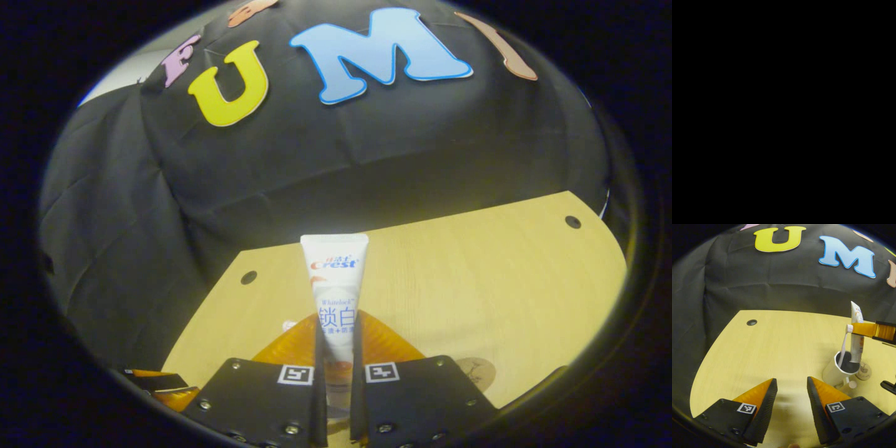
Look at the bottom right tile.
how far the desktop at pixel <775, 348> from the white cup at pixel <834, 372> Answer: 0.240 m
How far is pixel <860, 365> from me, looking through this camera? Answer: 0.205 m
Determine whether the toothpaste at pixel <857, 346> is located at a distance greater than 0.3 m from the camera. (yes/no) Answer: no
What's the range from the camera to pixel <747, 320>? Answer: 0.538 m
Tell me the distance from the viewpoint to the round coaster at pixel <864, 371>. Answer: 0.285 m
